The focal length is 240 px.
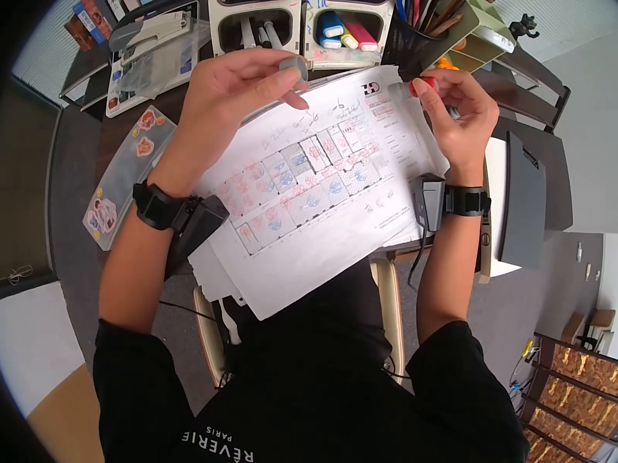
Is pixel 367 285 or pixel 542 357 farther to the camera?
pixel 542 357

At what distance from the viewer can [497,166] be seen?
0.39 metres

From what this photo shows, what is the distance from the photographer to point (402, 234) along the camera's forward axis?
0.950 ft

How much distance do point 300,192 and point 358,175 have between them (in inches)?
2.83

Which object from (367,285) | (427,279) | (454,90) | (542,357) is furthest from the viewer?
(542,357)

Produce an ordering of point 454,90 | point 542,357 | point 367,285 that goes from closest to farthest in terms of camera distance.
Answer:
point 454,90 < point 367,285 < point 542,357

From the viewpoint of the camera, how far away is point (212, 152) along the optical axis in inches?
7.48

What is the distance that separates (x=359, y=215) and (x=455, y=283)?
16.6 centimetres

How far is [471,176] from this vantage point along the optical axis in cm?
22.1

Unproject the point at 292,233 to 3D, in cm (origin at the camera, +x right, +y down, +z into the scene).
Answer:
(-1.9, 0.2, 26.5)

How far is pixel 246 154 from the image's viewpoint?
25.5cm

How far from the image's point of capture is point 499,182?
0.39 meters

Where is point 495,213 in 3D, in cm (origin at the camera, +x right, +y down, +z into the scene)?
(39.3, -3.9, 39.3)

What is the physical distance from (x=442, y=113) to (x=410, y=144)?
0.09 m

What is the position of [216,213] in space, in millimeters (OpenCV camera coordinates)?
(-89, -17, 216)

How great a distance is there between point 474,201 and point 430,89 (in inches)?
5.45

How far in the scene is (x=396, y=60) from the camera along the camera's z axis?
266 millimetres

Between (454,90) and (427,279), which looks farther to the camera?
(427,279)

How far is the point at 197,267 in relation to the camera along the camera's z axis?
0.857 ft

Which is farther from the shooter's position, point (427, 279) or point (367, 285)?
point (367, 285)

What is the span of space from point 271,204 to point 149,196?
5.16 inches

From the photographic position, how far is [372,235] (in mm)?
278

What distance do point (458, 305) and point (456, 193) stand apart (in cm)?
16.4
